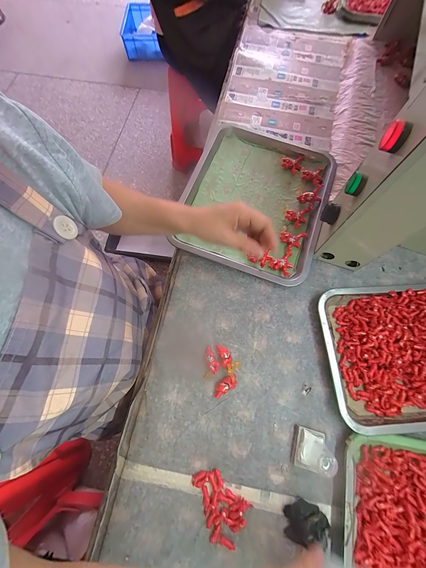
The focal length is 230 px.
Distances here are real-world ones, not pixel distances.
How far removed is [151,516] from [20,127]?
0.457m

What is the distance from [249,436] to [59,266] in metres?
0.331

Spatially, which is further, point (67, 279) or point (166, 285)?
point (166, 285)

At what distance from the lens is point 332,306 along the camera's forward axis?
0.394 metres

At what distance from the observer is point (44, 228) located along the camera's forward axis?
0.696 ft

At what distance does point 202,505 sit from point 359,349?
0.315 metres

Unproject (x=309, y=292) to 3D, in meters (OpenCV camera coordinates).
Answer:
(0.171, 0.015, 0.407)

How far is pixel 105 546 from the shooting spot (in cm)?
29.5

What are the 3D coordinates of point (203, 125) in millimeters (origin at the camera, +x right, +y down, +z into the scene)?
(-59, -994, 1464)

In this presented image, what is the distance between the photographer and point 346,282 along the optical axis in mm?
407

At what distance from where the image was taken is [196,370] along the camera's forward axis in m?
0.364

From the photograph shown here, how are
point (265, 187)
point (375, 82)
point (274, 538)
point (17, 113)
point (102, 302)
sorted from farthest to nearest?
point (375, 82) > point (265, 187) > point (274, 538) > point (102, 302) > point (17, 113)

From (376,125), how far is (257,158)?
0.278 metres

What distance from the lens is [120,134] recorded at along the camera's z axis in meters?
1.510

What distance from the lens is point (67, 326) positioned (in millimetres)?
234

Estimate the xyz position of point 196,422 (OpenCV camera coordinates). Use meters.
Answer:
(-0.024, 0.205, 0.341)

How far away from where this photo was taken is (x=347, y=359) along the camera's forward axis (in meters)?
0.362

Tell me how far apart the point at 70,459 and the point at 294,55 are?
1494mm

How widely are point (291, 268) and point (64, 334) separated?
34.7 cm

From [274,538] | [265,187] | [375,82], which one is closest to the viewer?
[274,538]

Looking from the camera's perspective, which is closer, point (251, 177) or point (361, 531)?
point (361, 531)

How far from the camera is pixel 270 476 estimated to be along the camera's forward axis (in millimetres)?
321

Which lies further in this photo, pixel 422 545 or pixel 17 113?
pixel 422 545
